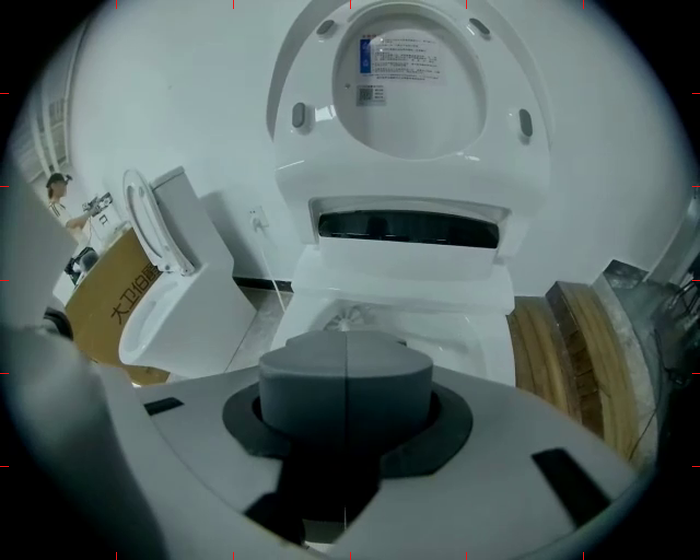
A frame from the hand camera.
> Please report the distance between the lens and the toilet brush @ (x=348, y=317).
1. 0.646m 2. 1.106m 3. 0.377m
3. 0.377m
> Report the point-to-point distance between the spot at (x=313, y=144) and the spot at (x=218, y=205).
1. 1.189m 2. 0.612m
2. 0.612m
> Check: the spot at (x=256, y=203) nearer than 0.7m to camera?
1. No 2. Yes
2. Yes
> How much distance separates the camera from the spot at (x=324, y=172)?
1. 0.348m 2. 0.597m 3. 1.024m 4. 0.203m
4. 0.203m
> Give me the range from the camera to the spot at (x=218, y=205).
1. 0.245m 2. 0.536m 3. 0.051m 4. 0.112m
2. 0.536m
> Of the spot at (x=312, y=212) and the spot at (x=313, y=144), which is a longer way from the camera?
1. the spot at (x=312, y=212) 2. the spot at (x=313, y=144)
1. the spot at (x=312, y=212)
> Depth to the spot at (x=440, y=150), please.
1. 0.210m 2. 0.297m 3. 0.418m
1. 0.210m
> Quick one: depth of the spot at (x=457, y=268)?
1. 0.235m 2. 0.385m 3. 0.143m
1. 0.235m
